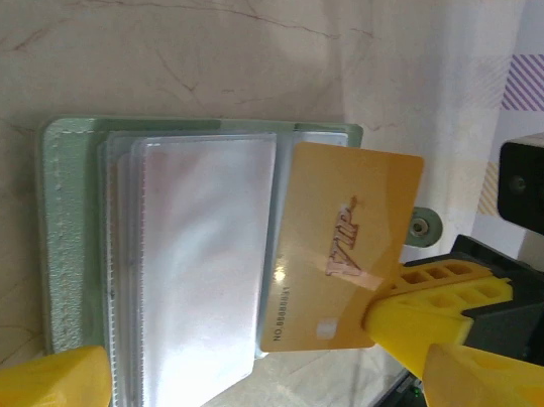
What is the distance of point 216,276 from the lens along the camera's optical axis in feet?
0.422

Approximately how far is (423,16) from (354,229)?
0.627 ft

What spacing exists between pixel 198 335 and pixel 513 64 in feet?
2.411

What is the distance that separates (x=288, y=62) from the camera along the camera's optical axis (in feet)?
0.522

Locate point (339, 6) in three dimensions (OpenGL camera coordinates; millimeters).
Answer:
(31, 89, -182)

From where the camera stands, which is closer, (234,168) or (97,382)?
(97,382)

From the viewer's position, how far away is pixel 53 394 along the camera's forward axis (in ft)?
0.222

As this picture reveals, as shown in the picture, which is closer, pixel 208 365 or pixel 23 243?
pixel 23 243

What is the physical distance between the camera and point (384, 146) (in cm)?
25.8

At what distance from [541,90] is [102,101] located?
2.413ft

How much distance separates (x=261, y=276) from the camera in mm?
151

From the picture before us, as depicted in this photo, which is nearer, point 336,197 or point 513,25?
point 336,197

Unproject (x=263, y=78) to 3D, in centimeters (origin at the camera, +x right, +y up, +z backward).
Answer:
(-0.3, 4.7, -14.9)

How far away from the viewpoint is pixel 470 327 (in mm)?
151

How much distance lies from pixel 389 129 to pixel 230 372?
0.182m

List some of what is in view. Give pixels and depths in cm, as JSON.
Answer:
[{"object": "card holder", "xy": [68, 227], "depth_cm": 9.2}]

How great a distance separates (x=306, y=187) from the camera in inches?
5.63

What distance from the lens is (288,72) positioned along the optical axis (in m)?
0.160
